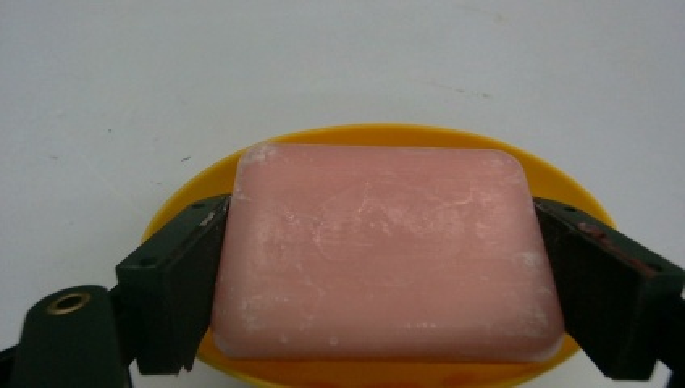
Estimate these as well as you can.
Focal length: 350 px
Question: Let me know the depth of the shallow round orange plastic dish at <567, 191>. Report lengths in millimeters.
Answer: 92 millimeters

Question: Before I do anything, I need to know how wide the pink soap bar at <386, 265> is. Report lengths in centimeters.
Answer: 4.7 centimeters

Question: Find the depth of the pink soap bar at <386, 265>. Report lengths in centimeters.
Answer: 7.4 centimeters

